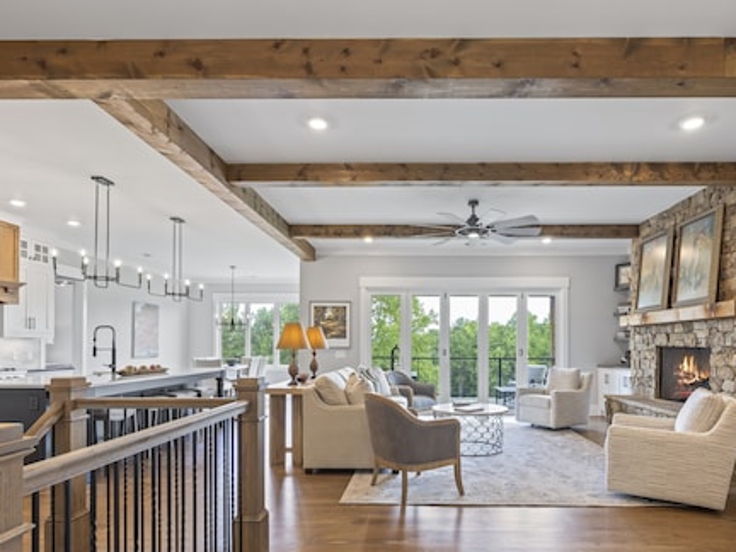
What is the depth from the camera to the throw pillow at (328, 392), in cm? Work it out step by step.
Edge pixels: (312, 387), (345, 387)
Actual span across the line of sight ≈ 29.2 cm
Span in pixels = 345 - 312 = 33 px
Focal length ≈ 560 px
Distance from the camera = focal length * actual span / span in pixels = 560 * 29.2 / 33 = 495.5 cm
